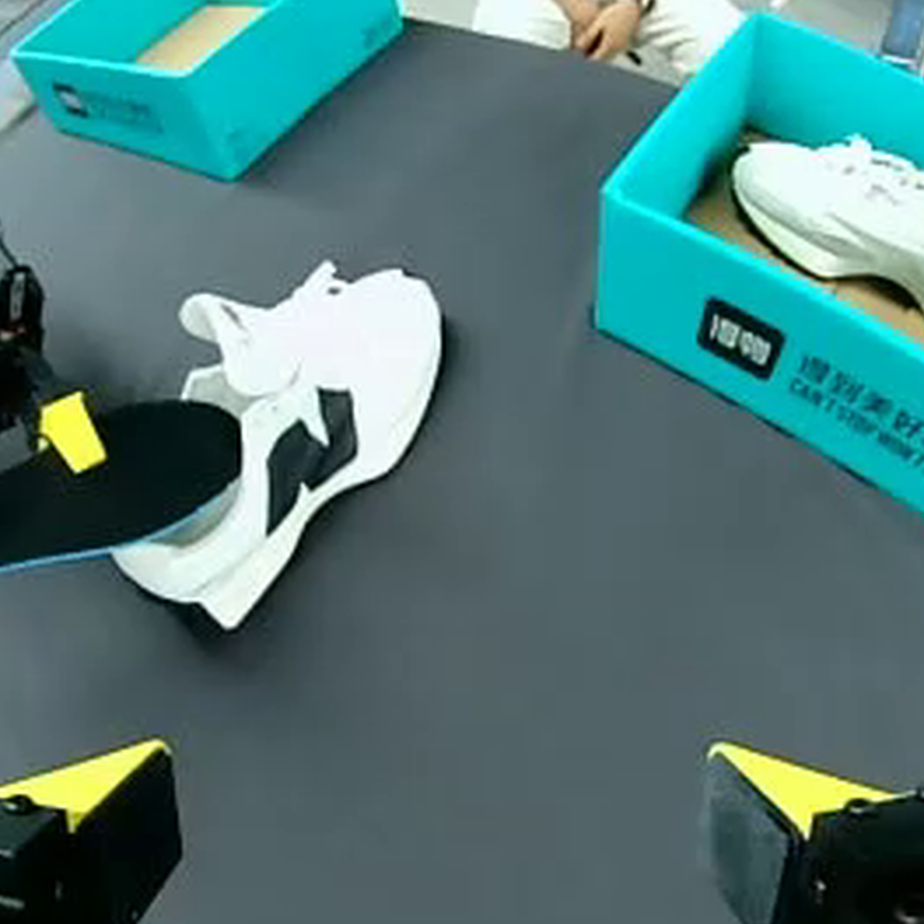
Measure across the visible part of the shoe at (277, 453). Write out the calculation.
Actual size ≈ 25.7 cm
Edge pixels: (229, 628), (330, 267)
Size in pixels = √((330 − 229)² + (628 − 267)²) = 375 px
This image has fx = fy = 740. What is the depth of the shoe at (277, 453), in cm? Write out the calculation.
Distance = focal length × actual size / size in pixels = 740 × 25.7 / 375 = 50.7 cm
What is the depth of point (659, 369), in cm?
51.8
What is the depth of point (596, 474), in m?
0.493
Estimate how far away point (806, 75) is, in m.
0.510
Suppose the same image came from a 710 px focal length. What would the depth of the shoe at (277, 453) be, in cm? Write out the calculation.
Distance = focal length × actual size / size in pixels = 710 × 25.7 / 375 = 48.7 cm
